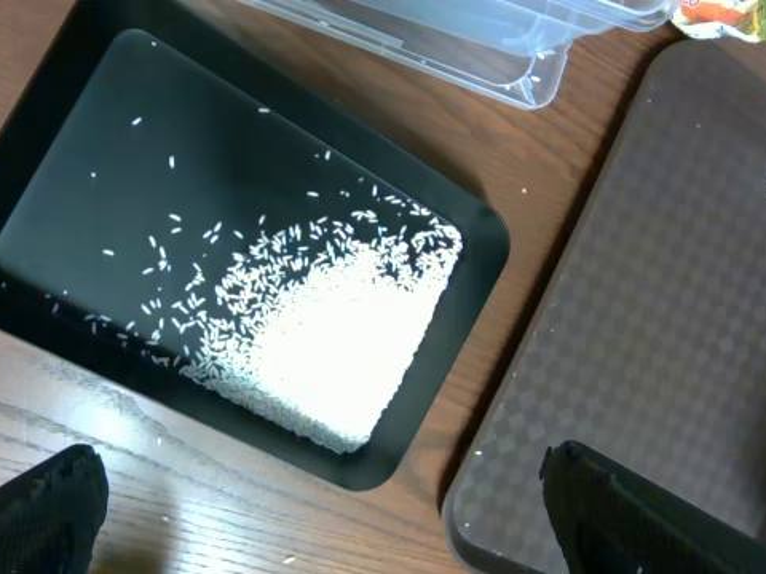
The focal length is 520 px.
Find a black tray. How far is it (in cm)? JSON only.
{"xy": [198, 78], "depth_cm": 30.5}
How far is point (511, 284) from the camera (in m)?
0.360
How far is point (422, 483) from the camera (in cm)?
35.5
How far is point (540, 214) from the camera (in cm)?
36.1
